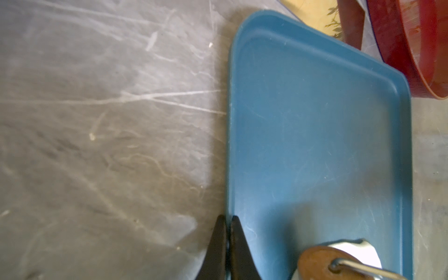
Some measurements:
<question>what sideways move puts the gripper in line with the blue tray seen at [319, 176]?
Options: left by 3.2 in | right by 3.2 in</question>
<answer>right by 3.2 in</answer>
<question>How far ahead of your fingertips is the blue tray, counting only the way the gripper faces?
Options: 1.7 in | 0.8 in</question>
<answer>1.7 in</answer>
